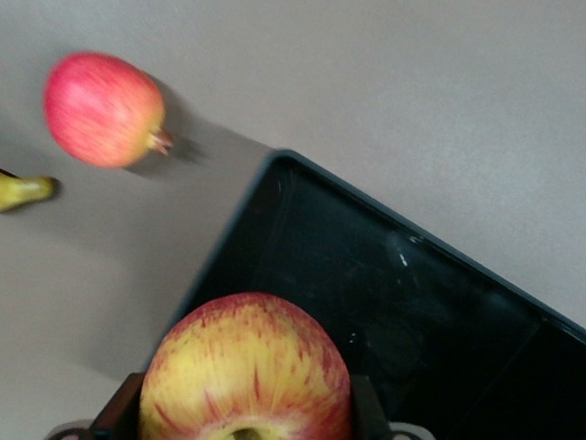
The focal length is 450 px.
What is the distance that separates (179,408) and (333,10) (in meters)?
0.306

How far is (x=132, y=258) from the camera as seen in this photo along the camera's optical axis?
37.1 cm

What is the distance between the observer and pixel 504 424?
1.424ft

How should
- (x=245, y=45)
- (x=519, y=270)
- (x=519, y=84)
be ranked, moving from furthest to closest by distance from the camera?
(x=519, y=270), (x=519, y=84), (x=245, y=45)

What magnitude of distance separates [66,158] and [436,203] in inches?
12.00

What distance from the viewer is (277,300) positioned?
6.04 inches

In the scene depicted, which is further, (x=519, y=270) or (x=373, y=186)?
(x=519, y=270)

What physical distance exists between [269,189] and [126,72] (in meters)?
0.137

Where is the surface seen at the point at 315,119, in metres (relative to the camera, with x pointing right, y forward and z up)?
(0.017, 0.355, 0.079)

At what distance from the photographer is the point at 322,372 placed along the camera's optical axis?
131 mm

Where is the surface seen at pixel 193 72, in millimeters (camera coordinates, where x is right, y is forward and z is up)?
(-76, 340, 112)

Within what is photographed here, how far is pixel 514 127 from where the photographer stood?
1.207 ft

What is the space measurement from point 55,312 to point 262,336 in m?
0.321

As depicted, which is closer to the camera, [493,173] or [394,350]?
[493,173]

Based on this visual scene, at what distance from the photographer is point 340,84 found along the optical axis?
350 millimetres

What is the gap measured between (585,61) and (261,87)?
10.01 inches

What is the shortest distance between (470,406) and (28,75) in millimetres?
487

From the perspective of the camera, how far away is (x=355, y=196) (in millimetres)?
372

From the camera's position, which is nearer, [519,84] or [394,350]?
[519,84]

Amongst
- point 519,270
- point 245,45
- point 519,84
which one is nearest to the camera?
point 245,45

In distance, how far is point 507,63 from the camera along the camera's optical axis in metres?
0.355

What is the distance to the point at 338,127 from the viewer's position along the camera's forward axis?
35.8cm

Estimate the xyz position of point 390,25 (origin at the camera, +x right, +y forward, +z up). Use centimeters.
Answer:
(7.3, 34.2, 14.6)
